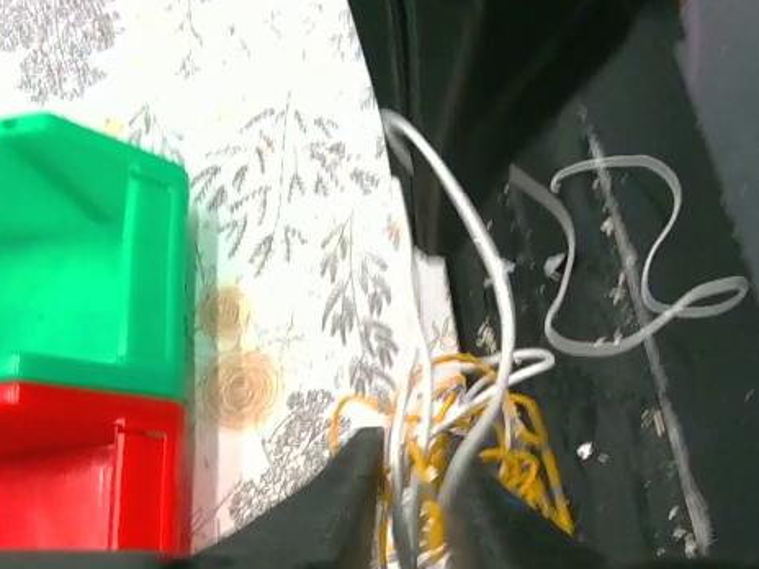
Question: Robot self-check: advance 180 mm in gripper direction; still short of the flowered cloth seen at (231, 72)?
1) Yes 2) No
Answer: 1

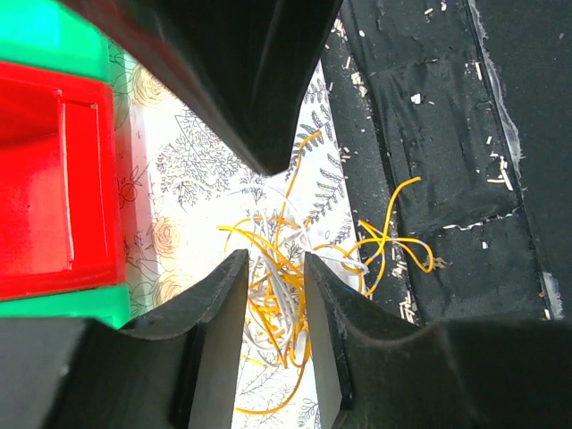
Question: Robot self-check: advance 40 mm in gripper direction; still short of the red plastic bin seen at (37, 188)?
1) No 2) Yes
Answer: 2

